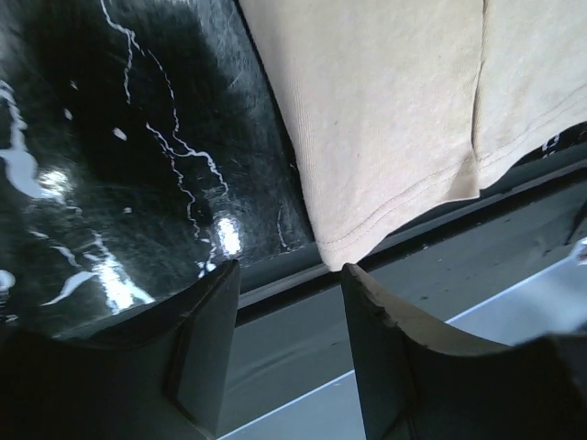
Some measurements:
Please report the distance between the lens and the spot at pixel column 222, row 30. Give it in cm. approximately 11.3 cm
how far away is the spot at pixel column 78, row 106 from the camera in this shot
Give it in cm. approximately 10.7 cm
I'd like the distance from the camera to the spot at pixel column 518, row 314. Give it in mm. approximately 434 mm
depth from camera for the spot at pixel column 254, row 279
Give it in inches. approximately 7.5 in
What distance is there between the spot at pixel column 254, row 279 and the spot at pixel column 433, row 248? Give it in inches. approximately 5.4 in
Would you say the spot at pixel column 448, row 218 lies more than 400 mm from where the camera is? no
